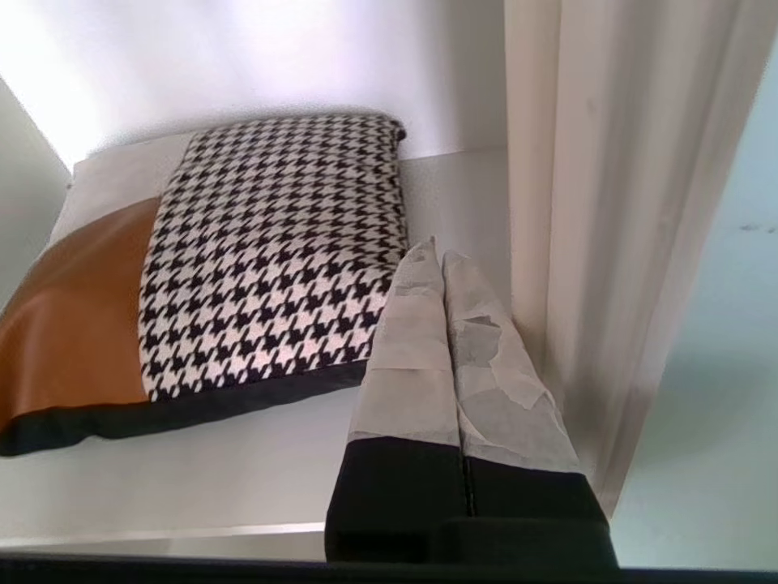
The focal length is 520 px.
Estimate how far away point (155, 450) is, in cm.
47.7
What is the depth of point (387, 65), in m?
0.61
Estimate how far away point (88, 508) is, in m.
0.45
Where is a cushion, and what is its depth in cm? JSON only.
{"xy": [190, 315], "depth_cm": 39.5}
